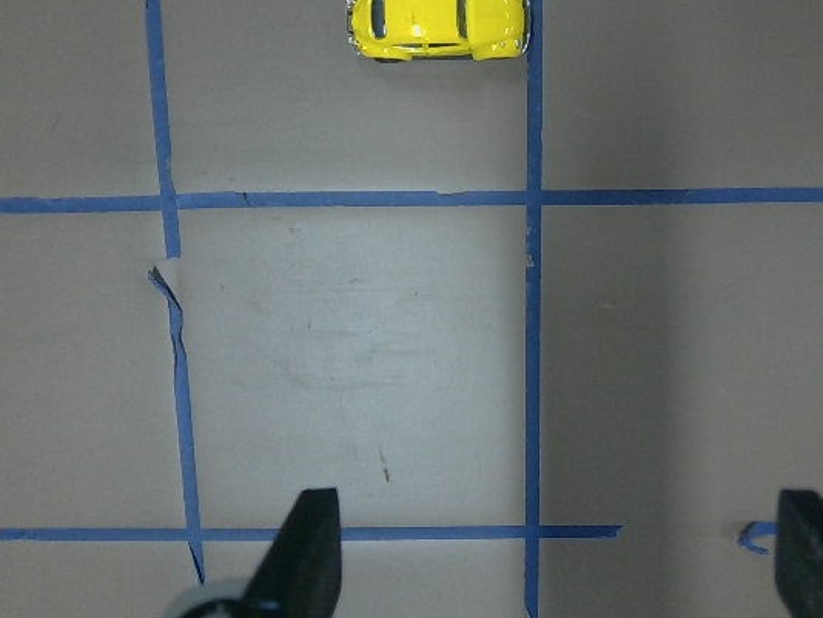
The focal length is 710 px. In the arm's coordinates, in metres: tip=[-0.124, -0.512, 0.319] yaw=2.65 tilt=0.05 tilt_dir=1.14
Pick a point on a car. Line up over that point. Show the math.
Car: pixel (398, 20)
Going straight down, the gripper lands at: (514, 262)
Error right in the picture ~ -0.070 m
Error up in the picture ~ 0.153 m
Picture right, in the arm's axes = (cos(yaw), sin(yaw)) = (cos(2.65), sin(2.65)) = (-0.882, 0.472)
Picture up, in the arm's axes = (-sin(yaw), cos(yaw)) = (-0.472, -0.882)
Move = error right * picture right + error up * picture up = -0.070 * (-0.882, 0.472) + 0.153 * (-0.472, -0.882) = (-0.010, -0.168) m
Target = tip + move = (-0.124, -0.512) + (-0.010, -0.168) = (-0.134, -0.680) m
Distance to move = sqrt((-0.010)**2 + (-0.168)**2) = 0.168 m
Lined up to begin with (within 0.02 m)? 0.168 >= 0.02, so no
